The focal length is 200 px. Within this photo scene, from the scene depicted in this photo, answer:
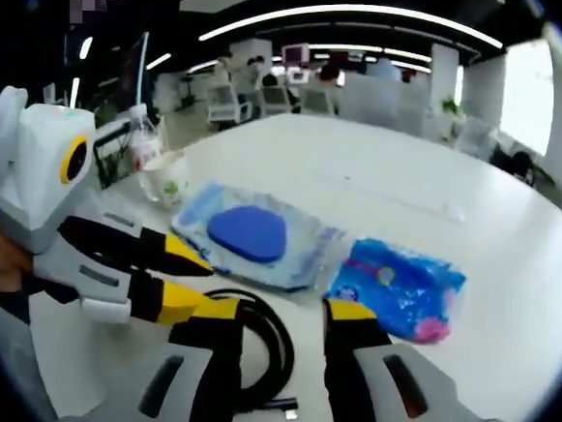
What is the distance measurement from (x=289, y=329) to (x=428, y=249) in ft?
0.668

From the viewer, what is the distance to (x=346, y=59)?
7.688 ft

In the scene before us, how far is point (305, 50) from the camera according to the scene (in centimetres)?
242.0

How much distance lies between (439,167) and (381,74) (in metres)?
1.960

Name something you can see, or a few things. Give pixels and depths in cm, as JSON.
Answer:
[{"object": "flat wipes pack", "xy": [247, 233], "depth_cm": 23.7}, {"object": "paper cup", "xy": [167, 179], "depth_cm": 26.6}, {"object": "crumpled blue pouch", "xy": [397, 286], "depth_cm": 16.5}, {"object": "plastic bottle", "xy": [142, 134], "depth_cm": 26.7}]

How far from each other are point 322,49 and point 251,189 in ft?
18.630

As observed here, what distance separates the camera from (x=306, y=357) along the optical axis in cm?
13.4

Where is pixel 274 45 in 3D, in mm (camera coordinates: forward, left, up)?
(4319, 180, 4550)

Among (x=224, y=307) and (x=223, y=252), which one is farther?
(x=223, y=252)

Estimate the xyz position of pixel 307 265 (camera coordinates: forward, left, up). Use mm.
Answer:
(193, -25, -53)

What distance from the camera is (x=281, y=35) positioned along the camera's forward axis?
406.0 centimetres

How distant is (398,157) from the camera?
476 mm

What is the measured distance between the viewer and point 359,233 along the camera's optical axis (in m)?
0.251

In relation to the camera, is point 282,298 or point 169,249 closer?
point 169,249

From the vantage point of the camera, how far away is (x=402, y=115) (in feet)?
2.567

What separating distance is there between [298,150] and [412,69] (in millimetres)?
5632

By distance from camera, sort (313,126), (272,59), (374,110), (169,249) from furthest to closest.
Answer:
1. (272,59)
2. (374,110)
3. (313,126)
4. (169,249)

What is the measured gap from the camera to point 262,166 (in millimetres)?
423
